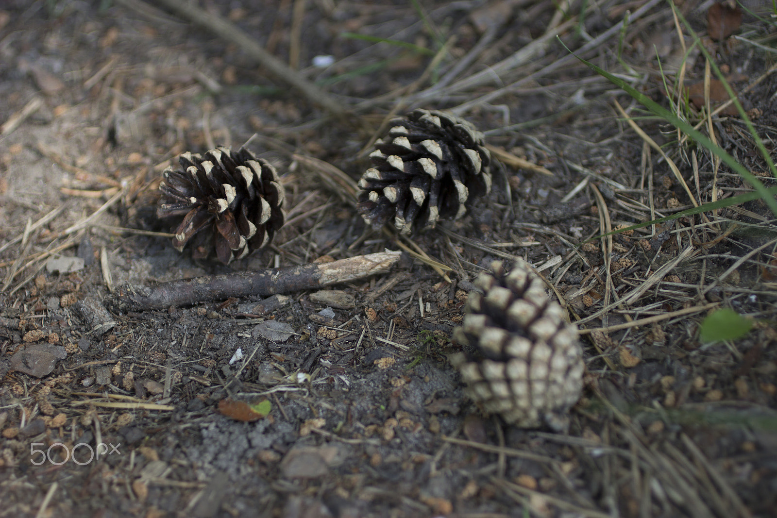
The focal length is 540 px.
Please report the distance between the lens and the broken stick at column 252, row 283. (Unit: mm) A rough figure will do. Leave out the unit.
206

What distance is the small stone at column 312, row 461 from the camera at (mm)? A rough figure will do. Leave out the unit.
156

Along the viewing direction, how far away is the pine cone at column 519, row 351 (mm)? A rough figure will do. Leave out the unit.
147

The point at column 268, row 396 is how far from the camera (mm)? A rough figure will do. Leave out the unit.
174

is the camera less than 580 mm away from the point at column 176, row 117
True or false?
true

